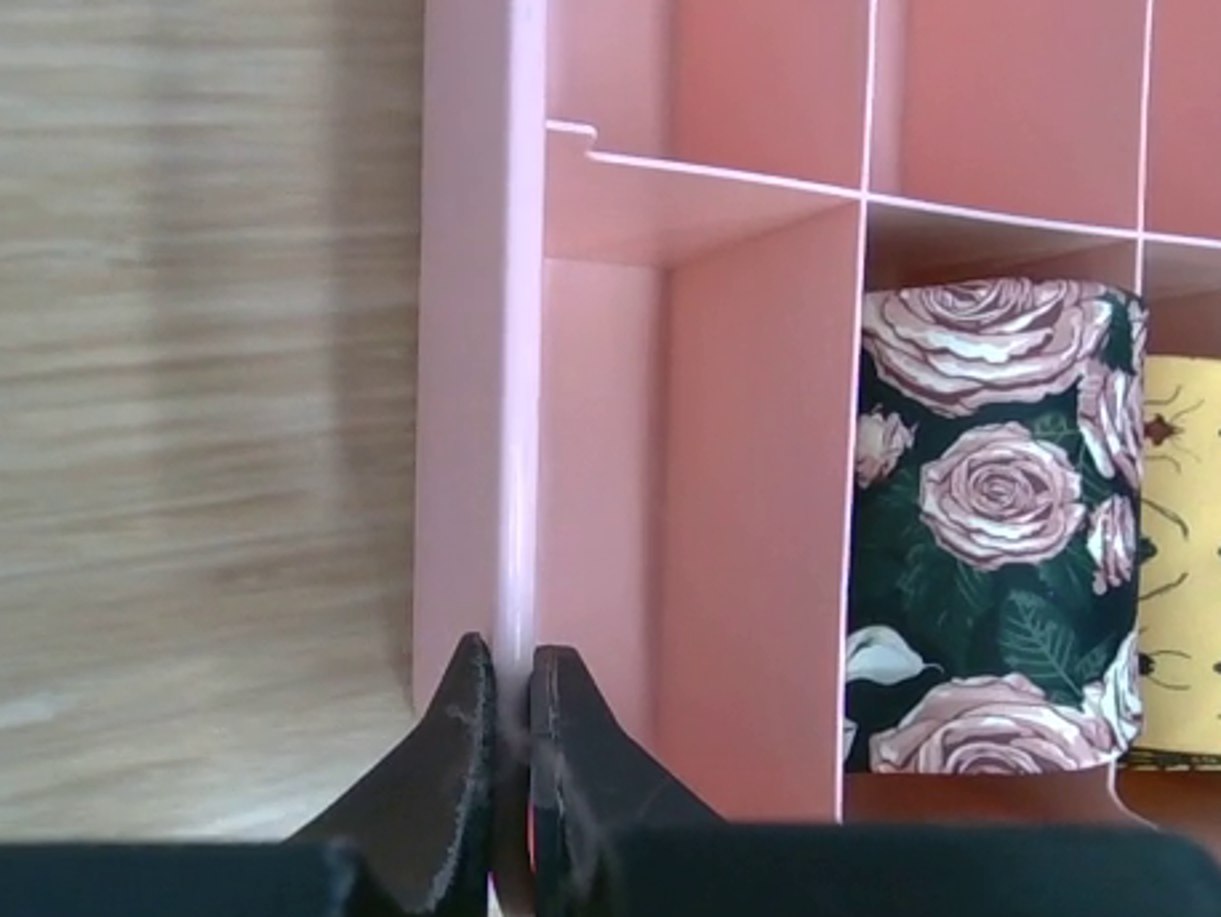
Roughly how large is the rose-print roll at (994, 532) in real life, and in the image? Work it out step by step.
Real size ≈ 7.6 cm
Edges: (991, 772), (998, 281)
Apparent size = √((998 − 991)² + (772 − 281)²) = 491 px
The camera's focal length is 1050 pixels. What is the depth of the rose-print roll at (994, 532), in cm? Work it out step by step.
Depth = focal length × real size / apparent size = 1050 × 7.6 / 491 = 16.3 cm
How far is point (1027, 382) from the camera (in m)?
0.16
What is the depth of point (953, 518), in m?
0.16
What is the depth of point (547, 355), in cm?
21.3
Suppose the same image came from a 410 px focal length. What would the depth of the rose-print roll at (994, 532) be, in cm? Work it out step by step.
Depth = focal length × real size / apparent size = 410 × 7.6 / 491 = 6.3 cm
